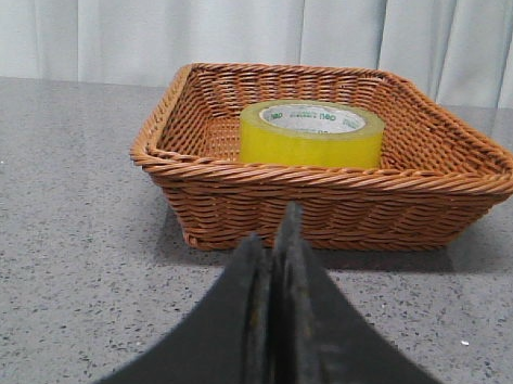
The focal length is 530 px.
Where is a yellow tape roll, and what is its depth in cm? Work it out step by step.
Location: (310, 133)
Endpoints: (240, 129), (382, 138)
Size in the image = sqrt((382 - 240)^2 + (138 - 129)^2) = 142 px
Physical size ≈ 10.4 cm
Distance from the camera = focal length * physical size / size in the image = 530 * 10.4 / 142 = 38.8 cm
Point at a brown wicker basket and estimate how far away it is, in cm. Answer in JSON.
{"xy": [256, 196], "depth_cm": 30.2}
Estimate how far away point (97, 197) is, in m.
0.402
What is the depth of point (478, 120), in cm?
72.5
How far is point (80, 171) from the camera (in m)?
0.452
